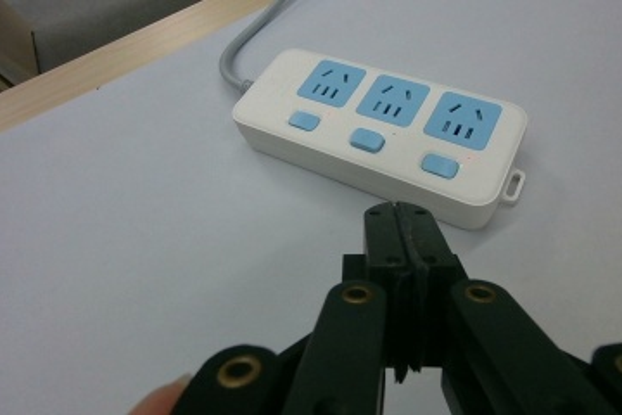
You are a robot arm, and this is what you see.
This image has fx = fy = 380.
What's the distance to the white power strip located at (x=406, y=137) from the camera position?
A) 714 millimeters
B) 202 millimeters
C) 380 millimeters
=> B)
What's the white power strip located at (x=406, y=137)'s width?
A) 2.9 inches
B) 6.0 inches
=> A)
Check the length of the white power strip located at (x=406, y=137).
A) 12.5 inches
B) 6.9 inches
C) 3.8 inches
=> B)
